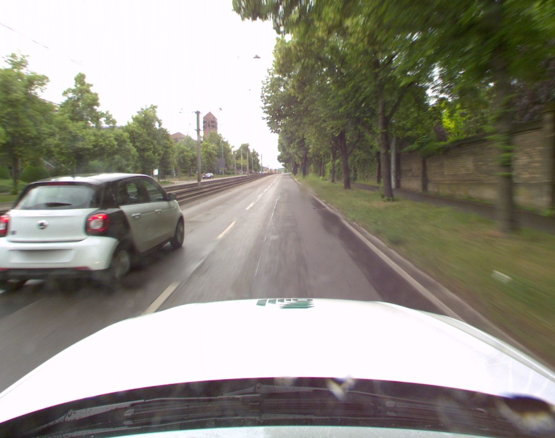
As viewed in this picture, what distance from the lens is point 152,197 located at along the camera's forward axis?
5776 millimetres

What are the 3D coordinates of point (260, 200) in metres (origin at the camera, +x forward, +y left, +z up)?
(17.09, 0.85, 0.96)

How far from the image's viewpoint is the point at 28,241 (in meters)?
3.58

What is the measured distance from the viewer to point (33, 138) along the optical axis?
2518cm

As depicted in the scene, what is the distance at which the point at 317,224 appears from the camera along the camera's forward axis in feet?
31.2

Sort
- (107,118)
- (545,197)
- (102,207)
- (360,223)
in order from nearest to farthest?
(102,207), (360,223), (545,197), (107,118)

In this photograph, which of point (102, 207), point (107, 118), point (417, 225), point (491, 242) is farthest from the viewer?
point (107, 118)

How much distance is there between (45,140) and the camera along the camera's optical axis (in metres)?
25.4

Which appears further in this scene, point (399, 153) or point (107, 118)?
point (107, 118)

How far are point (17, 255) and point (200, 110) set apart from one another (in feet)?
99.1

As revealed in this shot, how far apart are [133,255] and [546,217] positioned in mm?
9600

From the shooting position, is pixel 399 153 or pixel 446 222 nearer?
pixel 446 222

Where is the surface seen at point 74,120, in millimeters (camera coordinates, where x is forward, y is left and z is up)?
(33219, 20128, 9685)

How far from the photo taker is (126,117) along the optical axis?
45.8 meters

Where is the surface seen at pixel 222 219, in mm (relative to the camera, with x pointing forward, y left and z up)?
(10859, 1723, 34)

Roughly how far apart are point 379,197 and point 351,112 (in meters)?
3.81

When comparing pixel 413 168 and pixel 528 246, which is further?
pixel 413 168

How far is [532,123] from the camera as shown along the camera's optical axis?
9.98 m

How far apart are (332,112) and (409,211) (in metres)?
6.80

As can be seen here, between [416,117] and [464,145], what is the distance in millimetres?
2590

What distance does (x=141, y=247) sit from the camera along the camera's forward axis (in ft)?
17.4

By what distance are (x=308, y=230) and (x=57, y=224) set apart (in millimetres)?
5659

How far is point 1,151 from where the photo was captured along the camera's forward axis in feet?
80.4
